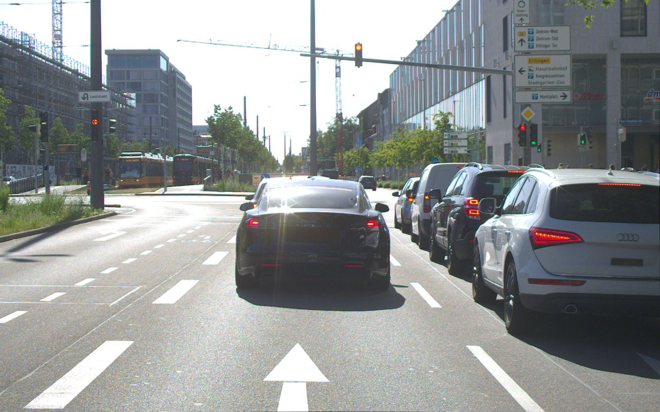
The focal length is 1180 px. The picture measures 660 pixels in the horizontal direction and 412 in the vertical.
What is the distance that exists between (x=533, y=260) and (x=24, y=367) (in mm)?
4713

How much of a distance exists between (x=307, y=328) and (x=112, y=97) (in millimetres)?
31592

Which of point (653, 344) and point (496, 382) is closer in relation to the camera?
point (496, 382)

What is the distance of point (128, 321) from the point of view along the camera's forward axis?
11.7 m

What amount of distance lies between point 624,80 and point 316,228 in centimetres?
6521

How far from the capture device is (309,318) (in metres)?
12.1

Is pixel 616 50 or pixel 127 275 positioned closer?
pixel 127 275

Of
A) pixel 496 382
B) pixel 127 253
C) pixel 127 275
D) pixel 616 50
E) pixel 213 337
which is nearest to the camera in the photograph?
pixel 496 382

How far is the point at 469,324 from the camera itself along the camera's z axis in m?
12.0

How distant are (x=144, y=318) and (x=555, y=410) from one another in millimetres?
5512

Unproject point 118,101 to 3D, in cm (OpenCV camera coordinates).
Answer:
(-740, -355, 4163)

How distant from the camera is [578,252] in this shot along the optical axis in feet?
35.0

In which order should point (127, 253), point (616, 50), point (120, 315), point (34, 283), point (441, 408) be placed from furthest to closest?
1. point (616, 50)
2. point (127, 253)
3. point (34, 283)
4. point (120, 315)
5. point (441, 408)

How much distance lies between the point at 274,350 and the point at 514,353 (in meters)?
2.08

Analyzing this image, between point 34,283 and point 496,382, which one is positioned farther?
point 34,283

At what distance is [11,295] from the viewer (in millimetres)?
14111

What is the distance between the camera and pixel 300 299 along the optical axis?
46.1 ft

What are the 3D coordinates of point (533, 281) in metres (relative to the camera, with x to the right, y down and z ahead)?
(1.90, 0.73, 10.87)

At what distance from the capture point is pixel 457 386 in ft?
27.7

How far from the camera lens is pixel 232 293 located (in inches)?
574

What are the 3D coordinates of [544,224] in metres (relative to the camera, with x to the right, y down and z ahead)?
(2.02, 0.21, 10.96)

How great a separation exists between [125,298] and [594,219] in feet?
19.2

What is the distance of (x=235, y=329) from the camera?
1128cm
